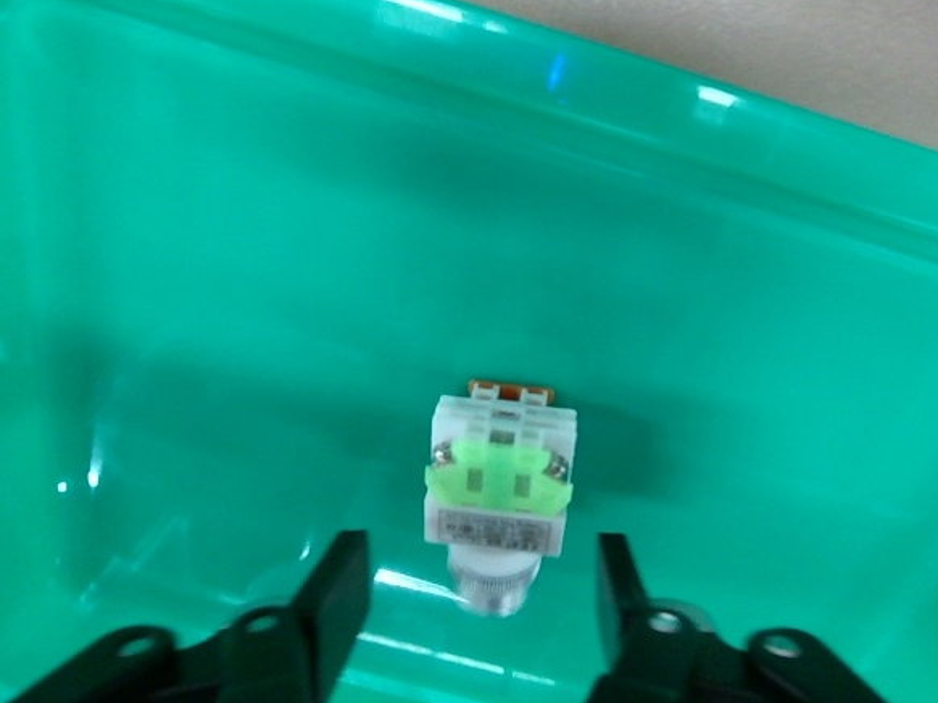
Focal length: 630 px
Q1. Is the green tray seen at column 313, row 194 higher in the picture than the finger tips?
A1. yes

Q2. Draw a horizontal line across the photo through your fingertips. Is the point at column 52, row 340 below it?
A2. no

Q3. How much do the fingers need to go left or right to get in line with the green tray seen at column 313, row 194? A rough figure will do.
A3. left 0.04m

